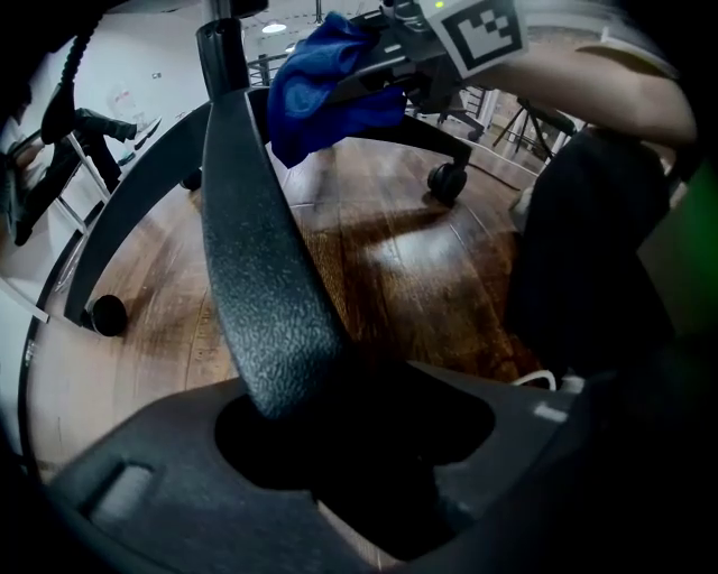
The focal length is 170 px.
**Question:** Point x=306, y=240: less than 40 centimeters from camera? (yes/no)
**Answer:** yes

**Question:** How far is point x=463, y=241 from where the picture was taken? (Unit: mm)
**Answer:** It's 216 millimeters away.

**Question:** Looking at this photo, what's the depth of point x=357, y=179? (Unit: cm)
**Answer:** Maybe 28.9 centimeters.

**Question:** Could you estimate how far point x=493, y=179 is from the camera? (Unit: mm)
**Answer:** 368 millimeters from the camera.

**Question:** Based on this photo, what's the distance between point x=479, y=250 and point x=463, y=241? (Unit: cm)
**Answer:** It comes to 2.6 centimeters.

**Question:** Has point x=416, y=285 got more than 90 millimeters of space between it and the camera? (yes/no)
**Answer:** yes

